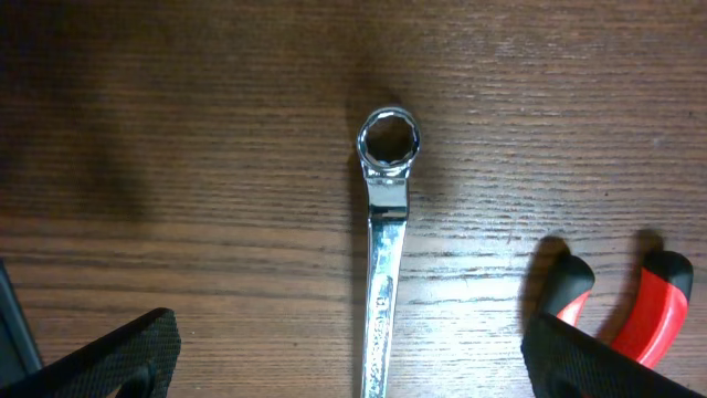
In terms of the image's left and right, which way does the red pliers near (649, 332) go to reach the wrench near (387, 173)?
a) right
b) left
b)
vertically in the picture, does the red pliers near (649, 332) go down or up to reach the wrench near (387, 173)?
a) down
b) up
b)
